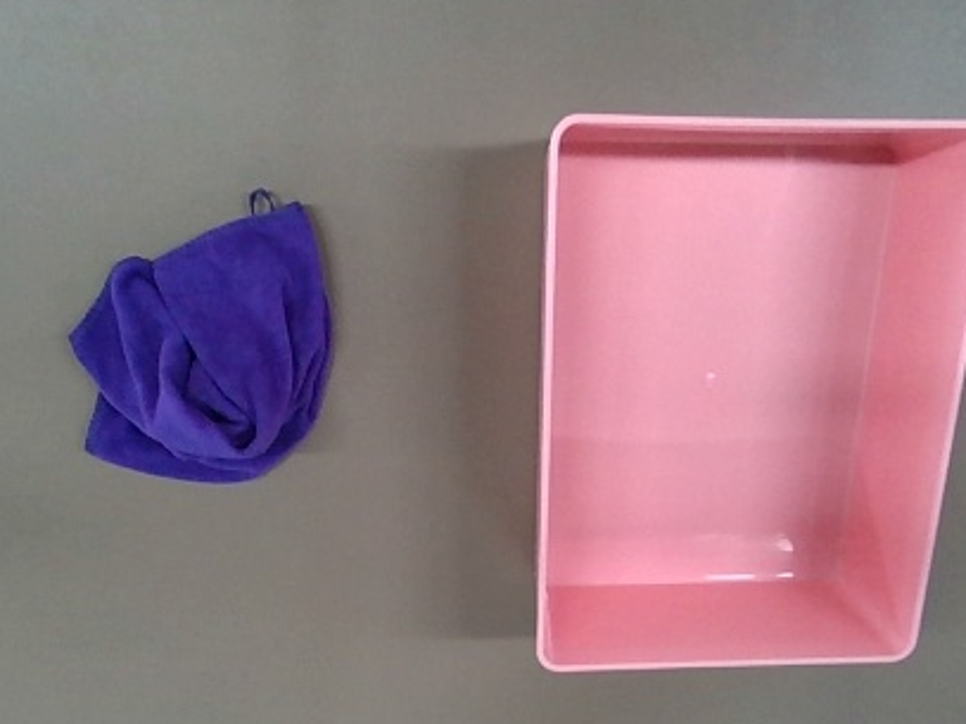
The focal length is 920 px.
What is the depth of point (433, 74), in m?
0.541
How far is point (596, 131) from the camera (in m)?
0.506
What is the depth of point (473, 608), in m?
0.661
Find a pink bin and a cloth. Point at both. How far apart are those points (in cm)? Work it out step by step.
Pink bin: pixel (760, 293), depth ~ 59.2 cm
Cloth: pixel (202, 340), depth ~ 55.8 cm
Offset across the image ~ 35.1 cm
Depth offset = 59.2 - 55.8 = 3.4 cm
Distance = sqrt(offset across the image**2 + depth offset**2) = sqrt(35.1**2 + 3.4**2) = 35.3 cm
